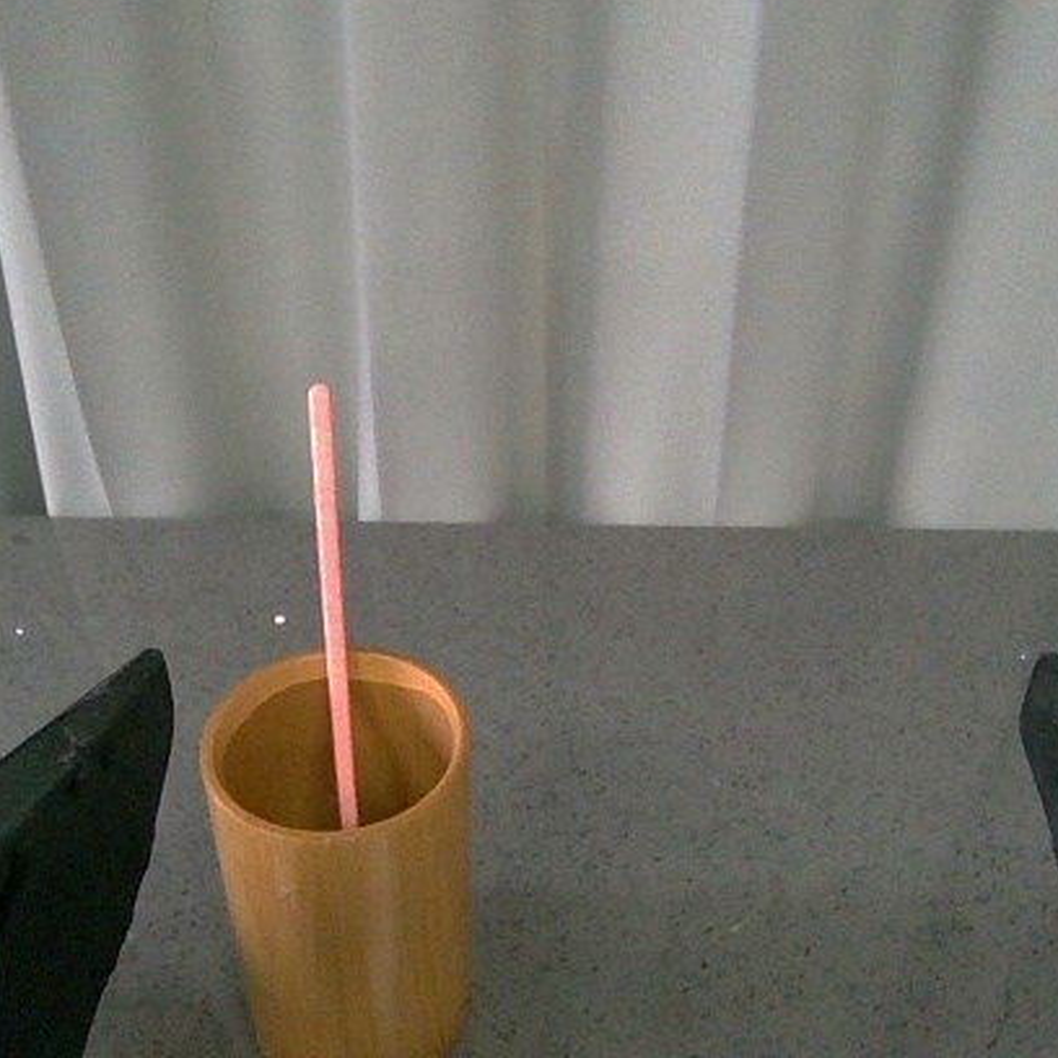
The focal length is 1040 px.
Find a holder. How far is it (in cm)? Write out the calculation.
Position in the image: (338, 882)
Opposite edges: (218, 856), (467, 851)
Apparent span = sqrt((467 - 218)^2 + (856 - 851)^2) = 249 px
Actual span ≈ 7.4 cm
Depth = focal length * actual span / apparent span = 1040 * 7.4 / 249 = 30.9 cm
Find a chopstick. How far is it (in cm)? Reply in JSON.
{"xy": [333, 592], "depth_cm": 33.2}
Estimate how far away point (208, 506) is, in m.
0.664
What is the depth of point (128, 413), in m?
0.615
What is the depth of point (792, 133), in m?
0.516
